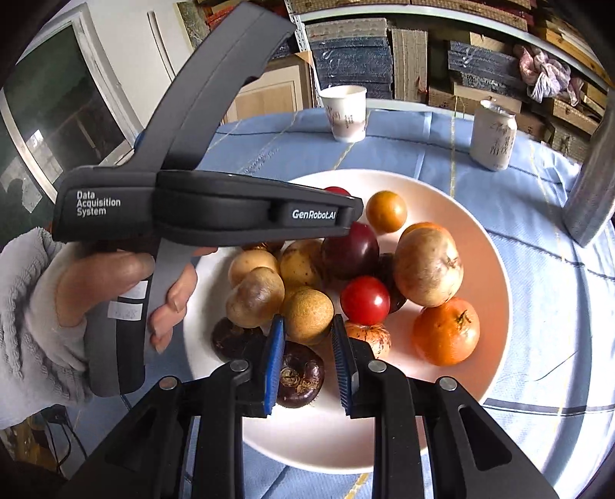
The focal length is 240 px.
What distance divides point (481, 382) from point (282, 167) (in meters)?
0.344

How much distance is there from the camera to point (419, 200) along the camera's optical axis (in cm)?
20.1

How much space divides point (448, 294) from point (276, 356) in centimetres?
9.6

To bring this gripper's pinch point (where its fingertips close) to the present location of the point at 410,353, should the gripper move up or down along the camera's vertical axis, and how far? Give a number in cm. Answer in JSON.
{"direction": "down", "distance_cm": 2.8}

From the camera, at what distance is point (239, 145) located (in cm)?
42.1

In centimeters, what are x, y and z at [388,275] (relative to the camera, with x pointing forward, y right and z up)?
(14.3, 4.9, -0.8)

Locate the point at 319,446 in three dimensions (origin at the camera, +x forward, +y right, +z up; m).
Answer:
(0.111, 0.006, -0.112)

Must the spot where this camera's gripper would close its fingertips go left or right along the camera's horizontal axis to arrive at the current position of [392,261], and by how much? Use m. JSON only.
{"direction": "right", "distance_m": 0.049}

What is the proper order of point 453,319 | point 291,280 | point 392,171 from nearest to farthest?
1. point 453,319
2. point 291,280
3. point 392,171

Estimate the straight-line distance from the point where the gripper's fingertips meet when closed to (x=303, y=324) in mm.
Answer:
15

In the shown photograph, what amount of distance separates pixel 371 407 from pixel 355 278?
81mm

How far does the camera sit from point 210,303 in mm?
189

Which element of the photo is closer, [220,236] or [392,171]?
[220,236]

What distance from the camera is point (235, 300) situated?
14.1cm

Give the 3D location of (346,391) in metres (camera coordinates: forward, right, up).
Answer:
(0.075, 0.013, -0.046)

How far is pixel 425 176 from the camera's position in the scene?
0.257 meters

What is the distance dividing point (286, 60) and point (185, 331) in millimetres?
1291

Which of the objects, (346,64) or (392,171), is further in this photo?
(346,64)

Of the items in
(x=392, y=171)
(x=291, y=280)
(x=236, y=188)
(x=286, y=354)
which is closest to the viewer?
(x=236, y=188)

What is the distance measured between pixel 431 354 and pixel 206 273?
189 millimetres

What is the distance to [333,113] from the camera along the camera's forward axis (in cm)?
30.1

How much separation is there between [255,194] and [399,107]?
1.221 metres

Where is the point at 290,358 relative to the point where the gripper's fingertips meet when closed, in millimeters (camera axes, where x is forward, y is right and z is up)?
(12, -13, -25)

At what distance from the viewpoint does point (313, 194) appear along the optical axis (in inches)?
3.18

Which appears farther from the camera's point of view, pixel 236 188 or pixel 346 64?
pixel 346 64

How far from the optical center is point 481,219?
20.2 cm

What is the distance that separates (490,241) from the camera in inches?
5.83
